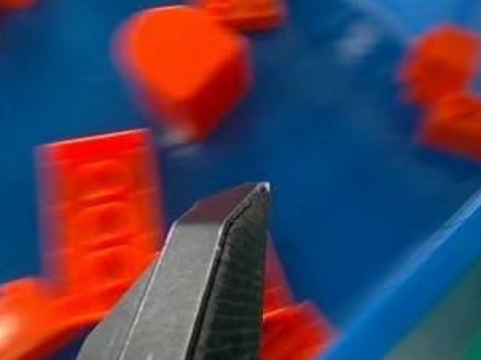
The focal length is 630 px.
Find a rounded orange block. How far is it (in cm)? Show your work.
Location: (185, 61)
Opposite edges: (137, 14), (231, 109)
Apparent span = sqrt((231 - 137)^2 + (109 - 14)^2) = 134 px
Physical span ≈ 4.6 cm
Depth = focal length * physical span / apparent span = 630 * 4.6 / 134 = 21.6 cm
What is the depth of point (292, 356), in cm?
18.5
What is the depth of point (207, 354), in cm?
6.4
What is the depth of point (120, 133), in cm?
20.8
